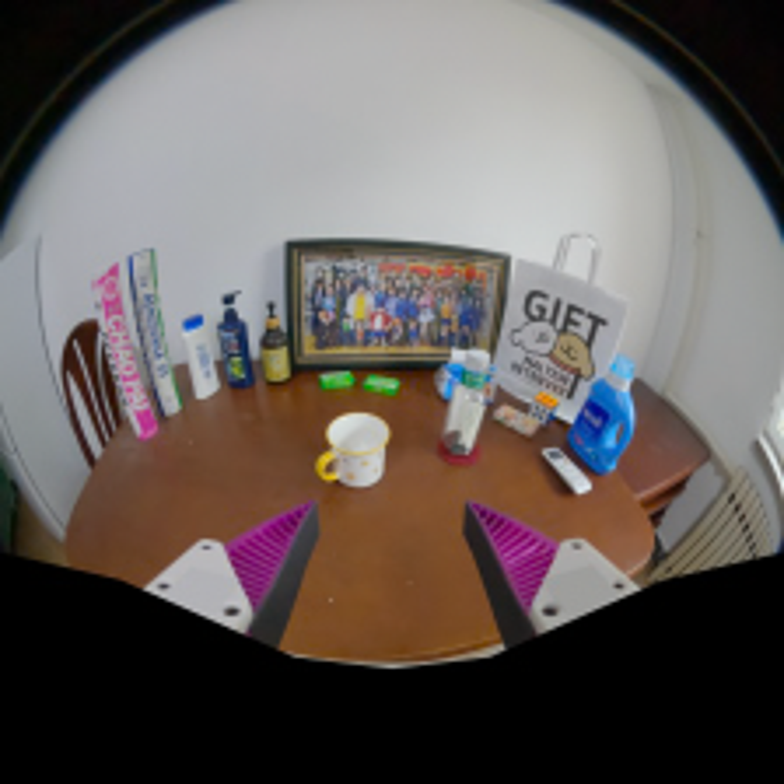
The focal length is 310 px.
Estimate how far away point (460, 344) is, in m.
0.849
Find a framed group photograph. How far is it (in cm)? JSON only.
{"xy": [397, 302], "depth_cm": 77.1}
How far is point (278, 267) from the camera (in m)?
0.721
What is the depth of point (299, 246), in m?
0.655
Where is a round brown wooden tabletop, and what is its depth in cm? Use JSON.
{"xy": [351, 526], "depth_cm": 41.9}
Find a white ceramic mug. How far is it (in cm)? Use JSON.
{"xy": [355, 449], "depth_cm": 43.3}
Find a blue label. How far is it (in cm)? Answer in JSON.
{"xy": [603, 425], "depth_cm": 51.3}
